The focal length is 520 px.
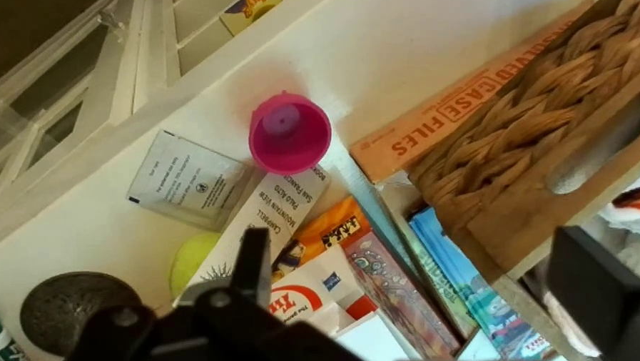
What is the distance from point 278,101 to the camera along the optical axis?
1.190 ft

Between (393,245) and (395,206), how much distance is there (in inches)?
3.82

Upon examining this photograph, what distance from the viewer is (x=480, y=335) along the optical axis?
0.490 meters

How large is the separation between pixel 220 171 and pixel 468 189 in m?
0.185

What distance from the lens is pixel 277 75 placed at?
0.375 m

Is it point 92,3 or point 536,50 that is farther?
point 92,3

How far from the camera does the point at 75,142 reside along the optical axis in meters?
0.491

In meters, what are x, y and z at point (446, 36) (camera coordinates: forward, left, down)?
(0.392, -0.094, -0.107)

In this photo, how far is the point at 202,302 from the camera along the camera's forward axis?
0.115 meters

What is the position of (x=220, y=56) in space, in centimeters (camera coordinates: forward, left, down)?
(40.2, 7.7, -9.6)

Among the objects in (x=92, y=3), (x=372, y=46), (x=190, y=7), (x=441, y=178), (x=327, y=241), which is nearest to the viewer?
(x=441, y=178)

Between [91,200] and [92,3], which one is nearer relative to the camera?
[91,200]

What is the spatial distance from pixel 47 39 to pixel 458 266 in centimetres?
126.4

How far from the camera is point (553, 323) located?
11.99 inches

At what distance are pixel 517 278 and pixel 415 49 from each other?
191 mm

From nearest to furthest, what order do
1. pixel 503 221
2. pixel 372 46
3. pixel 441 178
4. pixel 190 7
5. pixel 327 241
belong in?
pixel 503 221 → pixel 441 178 → pixel 372 46 → pixel 327 241 → pixel 190 7

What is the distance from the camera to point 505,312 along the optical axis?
0.480 m

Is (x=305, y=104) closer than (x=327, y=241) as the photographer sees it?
Yes

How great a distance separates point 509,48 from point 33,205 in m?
0.388

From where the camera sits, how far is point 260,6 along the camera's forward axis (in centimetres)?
70.9

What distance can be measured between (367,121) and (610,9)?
0.177m

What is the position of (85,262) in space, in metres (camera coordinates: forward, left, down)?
(0.415, 0.186, 0.065)

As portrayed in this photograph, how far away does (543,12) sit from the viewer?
1.317 ft
